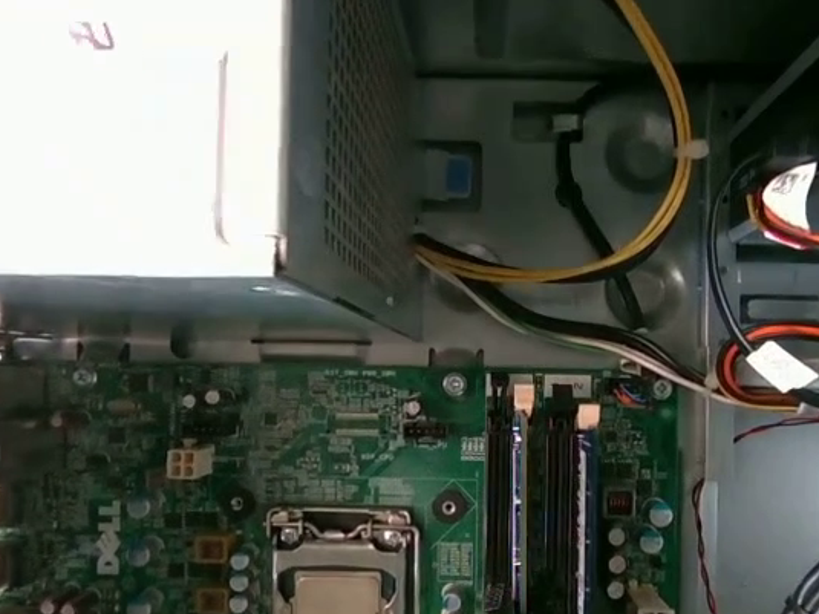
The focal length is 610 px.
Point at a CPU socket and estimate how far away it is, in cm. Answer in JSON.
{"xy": [343, 562], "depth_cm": 20.9}
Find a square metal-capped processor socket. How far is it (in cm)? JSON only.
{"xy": [348, 597], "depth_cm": 20.8}
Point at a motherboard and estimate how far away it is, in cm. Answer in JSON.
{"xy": [225, 532], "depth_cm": 21.1}
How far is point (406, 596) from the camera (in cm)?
21.0
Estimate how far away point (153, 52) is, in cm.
7.3
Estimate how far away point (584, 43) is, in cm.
19.9
